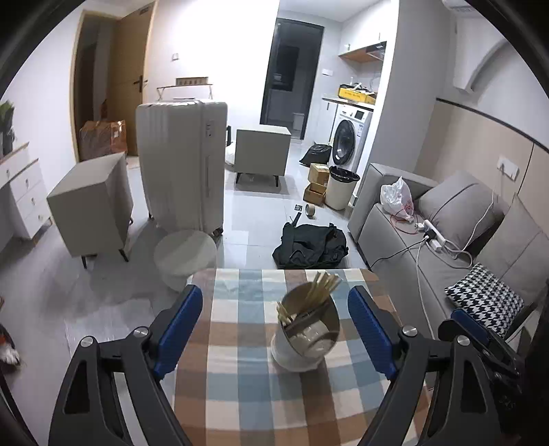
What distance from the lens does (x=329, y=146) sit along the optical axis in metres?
2.170

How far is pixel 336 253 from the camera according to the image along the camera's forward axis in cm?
108.8

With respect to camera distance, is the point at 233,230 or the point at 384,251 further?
the point at 233,230

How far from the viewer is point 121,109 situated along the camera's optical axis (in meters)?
1.768

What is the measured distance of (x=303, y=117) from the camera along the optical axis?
308.3 centimetres

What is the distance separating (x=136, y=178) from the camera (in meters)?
1.654

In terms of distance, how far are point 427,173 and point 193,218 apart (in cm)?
178.6

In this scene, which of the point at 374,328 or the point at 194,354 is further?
the point at 194,354

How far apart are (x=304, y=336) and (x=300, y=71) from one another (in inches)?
139.28

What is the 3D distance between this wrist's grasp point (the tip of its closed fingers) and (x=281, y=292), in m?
0.429

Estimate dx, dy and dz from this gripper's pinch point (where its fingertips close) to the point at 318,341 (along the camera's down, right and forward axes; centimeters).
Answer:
(15.2, 7.8, 19.9)

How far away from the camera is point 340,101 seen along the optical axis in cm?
208.6

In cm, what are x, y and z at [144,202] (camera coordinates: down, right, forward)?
(-24.1, -97.2, 137.1)

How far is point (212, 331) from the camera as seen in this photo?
42.5 cm

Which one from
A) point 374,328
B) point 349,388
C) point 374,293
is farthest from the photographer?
point 374,293

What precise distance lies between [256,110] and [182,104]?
2059mm

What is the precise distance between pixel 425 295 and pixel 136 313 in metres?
1.172

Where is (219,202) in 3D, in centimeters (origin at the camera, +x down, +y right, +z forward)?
(-16.3, -27.9, 104.6)

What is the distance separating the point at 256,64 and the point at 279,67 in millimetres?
816

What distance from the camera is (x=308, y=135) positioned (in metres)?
3.145

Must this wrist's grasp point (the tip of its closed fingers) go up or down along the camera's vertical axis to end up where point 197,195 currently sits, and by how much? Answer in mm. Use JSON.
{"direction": "up", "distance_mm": 210}

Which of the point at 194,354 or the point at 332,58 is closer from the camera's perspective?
the point at 194,354

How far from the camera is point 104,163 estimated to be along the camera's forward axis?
2.556 ft

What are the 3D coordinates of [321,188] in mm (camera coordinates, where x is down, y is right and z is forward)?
(-388, 405, 1754)

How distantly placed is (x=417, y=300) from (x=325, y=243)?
0.600 m

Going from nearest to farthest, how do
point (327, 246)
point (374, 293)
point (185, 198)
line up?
point (374, 293) < point (185, 198) < point (327, 246)

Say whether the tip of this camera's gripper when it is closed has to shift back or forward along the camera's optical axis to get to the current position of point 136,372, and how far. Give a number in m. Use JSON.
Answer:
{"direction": "back", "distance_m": 0.078}
